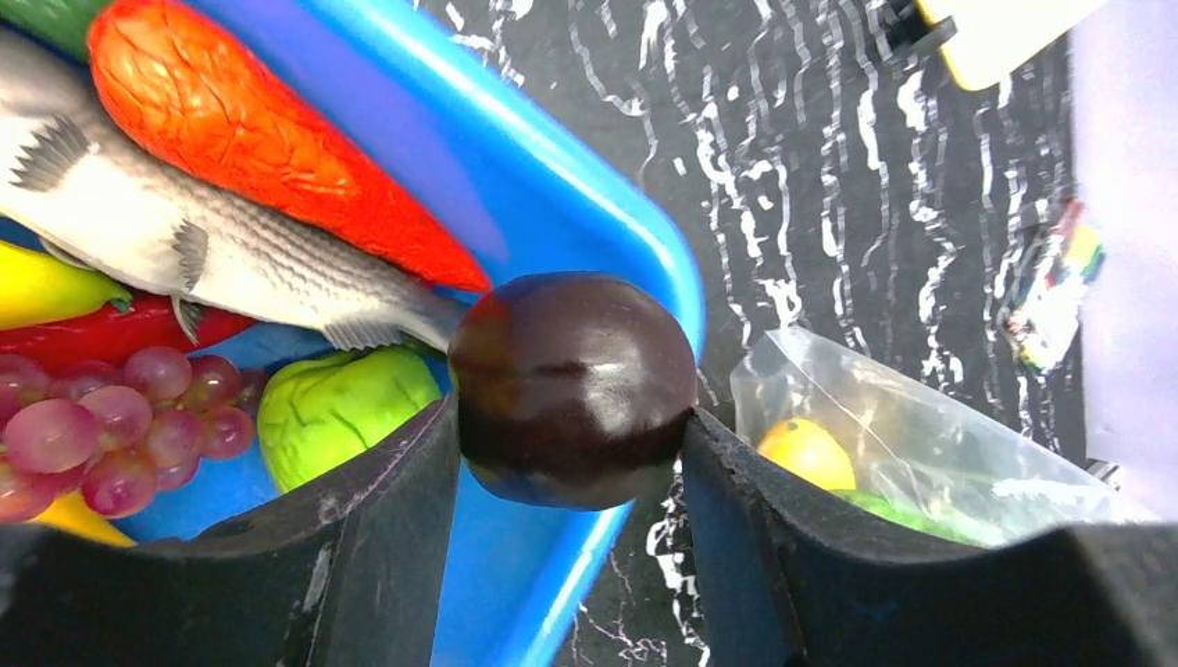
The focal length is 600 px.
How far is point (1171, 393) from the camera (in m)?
0.584
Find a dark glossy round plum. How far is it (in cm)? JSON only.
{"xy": [570, 348], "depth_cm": 12.9}
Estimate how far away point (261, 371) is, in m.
0.224
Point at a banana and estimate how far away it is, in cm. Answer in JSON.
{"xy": [50, 291], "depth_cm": 15.9}
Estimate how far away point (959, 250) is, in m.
0.479
